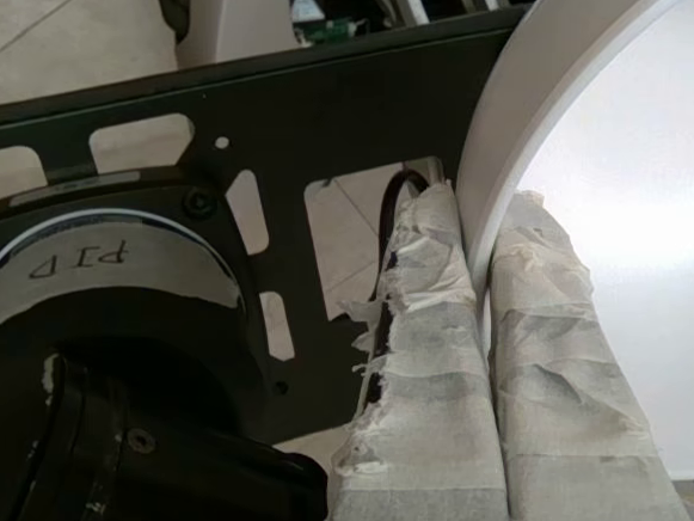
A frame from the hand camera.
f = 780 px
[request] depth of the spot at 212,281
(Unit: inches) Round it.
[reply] 10 inches, roughly.
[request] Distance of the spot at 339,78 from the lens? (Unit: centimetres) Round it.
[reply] The depth is 28 centimetres.
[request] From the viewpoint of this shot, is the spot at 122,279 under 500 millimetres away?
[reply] Yep
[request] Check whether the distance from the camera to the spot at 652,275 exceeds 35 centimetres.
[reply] Nope
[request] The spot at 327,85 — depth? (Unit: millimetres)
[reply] Depth: 280 millimetres.
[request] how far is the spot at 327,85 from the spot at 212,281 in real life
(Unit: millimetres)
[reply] That's roughly 83 millimetres.
